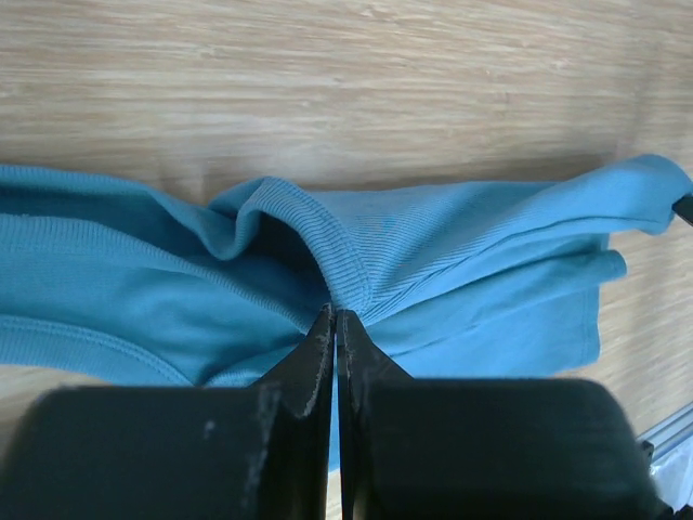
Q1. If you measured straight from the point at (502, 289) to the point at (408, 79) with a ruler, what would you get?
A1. 16.0 cm

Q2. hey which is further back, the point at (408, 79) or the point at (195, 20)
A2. the point at (408, 79)

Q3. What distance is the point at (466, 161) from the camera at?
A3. 28.3 cm

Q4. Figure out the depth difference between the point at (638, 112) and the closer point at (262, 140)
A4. 15.2 cm

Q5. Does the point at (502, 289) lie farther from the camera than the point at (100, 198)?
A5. yes

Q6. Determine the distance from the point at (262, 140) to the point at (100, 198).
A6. 7.9 cm

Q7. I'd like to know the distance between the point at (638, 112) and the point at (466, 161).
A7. 20.2 cm

